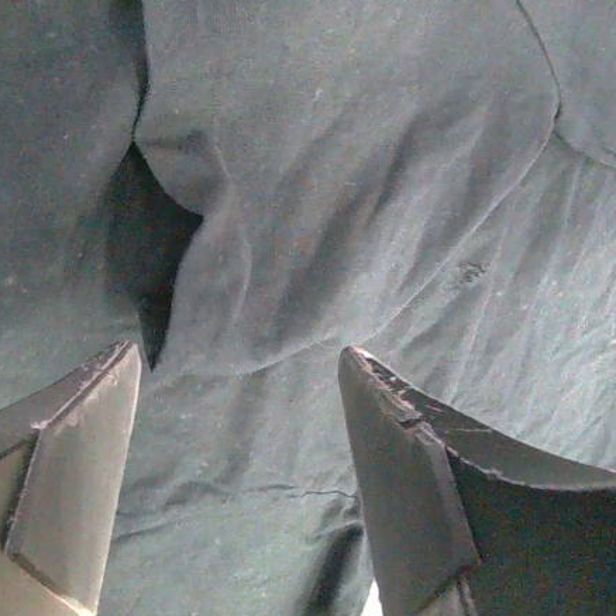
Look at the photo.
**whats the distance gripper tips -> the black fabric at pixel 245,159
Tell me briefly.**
7.0 centimeters in a straight line.

